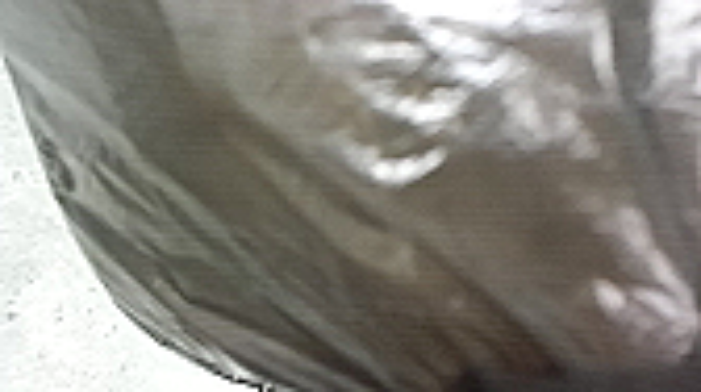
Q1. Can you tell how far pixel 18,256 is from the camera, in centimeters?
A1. Maybe 51.1 cm.

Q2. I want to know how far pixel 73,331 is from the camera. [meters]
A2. Approximately 0.538 m.

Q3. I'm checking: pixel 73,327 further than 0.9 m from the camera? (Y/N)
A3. N

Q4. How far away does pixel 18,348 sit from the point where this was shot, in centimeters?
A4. Its depth is about 53.3 cm.

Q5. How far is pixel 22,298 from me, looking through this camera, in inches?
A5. That's 20.1 in.

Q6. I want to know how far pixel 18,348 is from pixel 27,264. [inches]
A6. I'd say 5.3 in.

